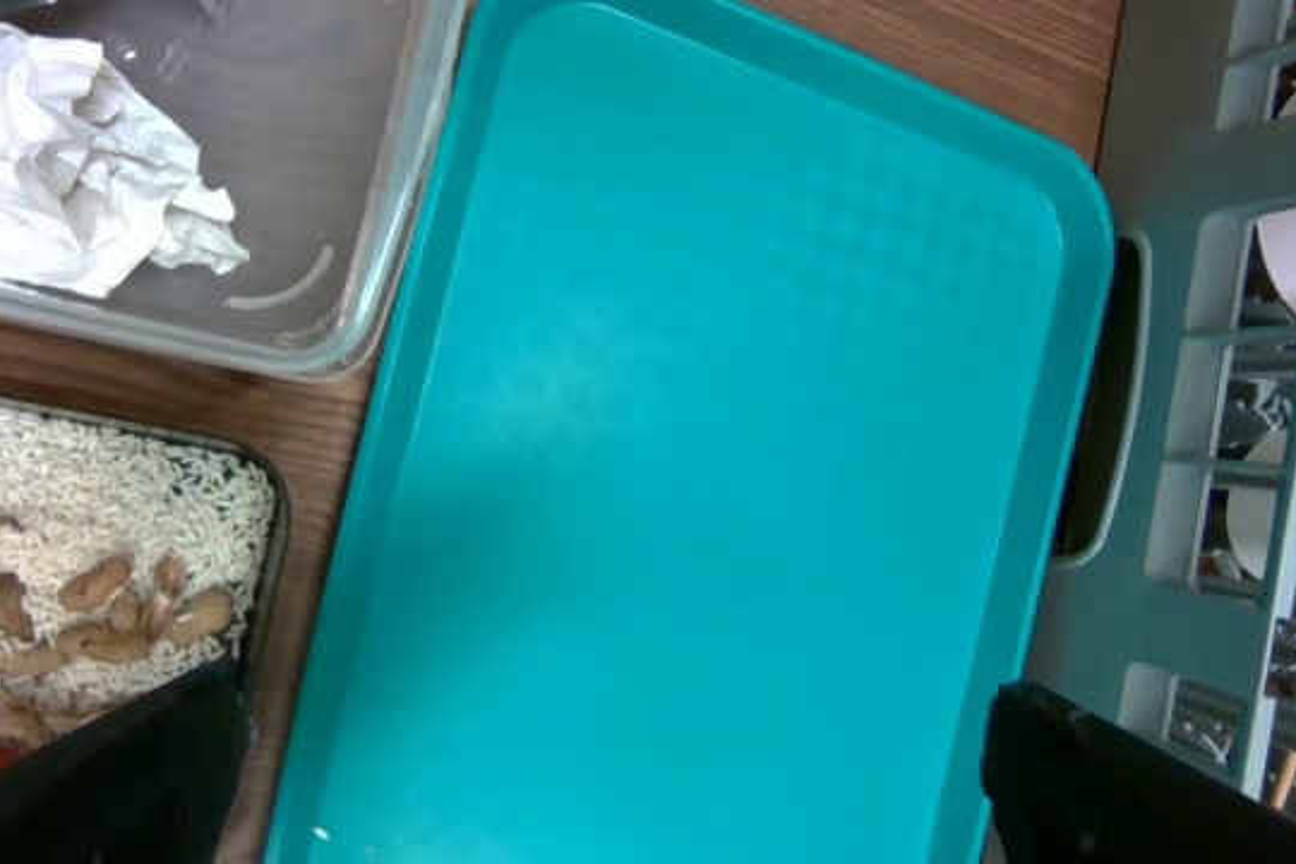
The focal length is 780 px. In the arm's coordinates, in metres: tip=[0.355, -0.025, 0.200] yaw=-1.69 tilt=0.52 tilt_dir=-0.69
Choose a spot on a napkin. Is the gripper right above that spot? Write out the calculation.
Napkin: pixel (34, 176)
Spot straight below the gripper: (450, 509)
Offset right in the picture ≈ -0.119 m
Offset up in the picture ≈ 0.101 m
Picture right, in the arm's axes = (cos(yaw), sin(yaw)) = (cos(-1.69), sin(-1.69)) = (-0.119, -0.993)
Picture up, in the arm's axes = (-sin(yaw), cos(yaw)) = (0.993, -0.119)
Move = offset right × picture right + offset up × picture up = -0.119 × (-0.119, -0.993) + 0.101 × (0.993, -0.119) = (0.114, 0.106) m
New position = tip + move = (0.355, -0.025) + (0.114, 0.106) = (0.469, 0.081) m
Length of the move = √(0.114² + 0.106²) = 0.156 m
Lined up (within 0.02 m)? 0.156 ≥ 0.02, so no
